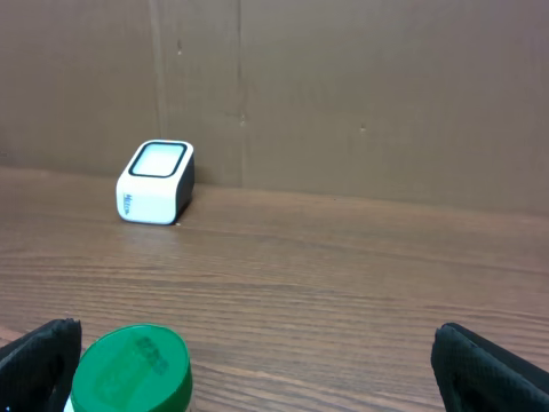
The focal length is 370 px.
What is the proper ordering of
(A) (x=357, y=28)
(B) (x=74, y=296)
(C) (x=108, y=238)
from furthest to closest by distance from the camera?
(A) (x=357, y=28)
(C) (x=108, y=238)
(B) (x=74, y=296)

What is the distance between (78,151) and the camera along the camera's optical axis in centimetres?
69.0

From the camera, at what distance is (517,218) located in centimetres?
58.0

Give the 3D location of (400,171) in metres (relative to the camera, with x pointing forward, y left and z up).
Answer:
(0.600, -0.201, 0.056)

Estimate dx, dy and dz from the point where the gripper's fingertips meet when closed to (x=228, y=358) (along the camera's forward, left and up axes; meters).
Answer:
(0.221, 0.035, -0.096)

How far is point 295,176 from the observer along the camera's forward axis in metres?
0.636

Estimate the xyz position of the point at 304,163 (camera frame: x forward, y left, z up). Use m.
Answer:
(0.621, -0.050, 0.071)

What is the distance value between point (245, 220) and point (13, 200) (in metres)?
0.385

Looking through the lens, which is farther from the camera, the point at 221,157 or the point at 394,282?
the point at 221,157

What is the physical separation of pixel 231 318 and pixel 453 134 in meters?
0.428

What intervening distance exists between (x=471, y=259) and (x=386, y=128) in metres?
0.225

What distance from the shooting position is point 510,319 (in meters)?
0.374

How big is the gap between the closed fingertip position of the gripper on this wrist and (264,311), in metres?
0.286

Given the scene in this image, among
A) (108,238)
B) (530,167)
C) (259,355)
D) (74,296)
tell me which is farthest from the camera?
(530,167)

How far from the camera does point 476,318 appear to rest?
14.72 inches

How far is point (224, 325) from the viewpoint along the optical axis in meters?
0.351

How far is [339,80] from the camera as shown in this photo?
557 mm

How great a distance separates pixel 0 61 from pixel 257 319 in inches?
26.23

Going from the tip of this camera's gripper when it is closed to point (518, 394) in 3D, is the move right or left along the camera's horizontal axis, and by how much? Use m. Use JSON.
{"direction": "right", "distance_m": 0.048}

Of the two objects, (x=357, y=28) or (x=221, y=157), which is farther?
(x=221, y=157)

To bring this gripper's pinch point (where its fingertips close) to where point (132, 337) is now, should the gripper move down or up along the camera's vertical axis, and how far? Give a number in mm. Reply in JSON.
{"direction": "down", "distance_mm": 47}

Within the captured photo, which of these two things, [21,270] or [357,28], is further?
[357,28]

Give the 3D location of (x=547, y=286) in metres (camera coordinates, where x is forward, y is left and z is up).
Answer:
(0.426, -0.304, -0.090)

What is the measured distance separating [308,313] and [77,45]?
572mm

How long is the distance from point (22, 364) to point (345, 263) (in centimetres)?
40.7

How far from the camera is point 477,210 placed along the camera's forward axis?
0.601 meters

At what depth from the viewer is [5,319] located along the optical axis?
34.5 cm
